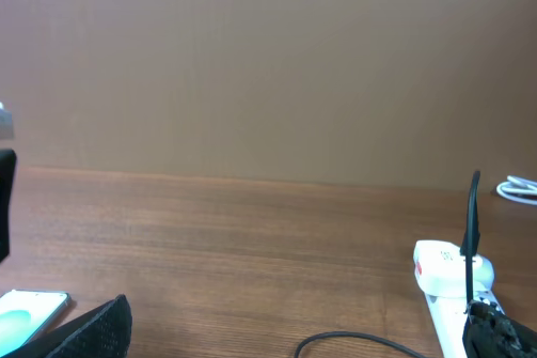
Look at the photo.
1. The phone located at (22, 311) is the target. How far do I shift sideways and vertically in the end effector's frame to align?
Aligning the claw with the phone located at (22, 311) in the end effector's frame takes 265 mm left and 169 mm down.
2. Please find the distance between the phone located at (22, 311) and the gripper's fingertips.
The distance separating the phone located at (22, 311) from the fingertips is 360 mm.
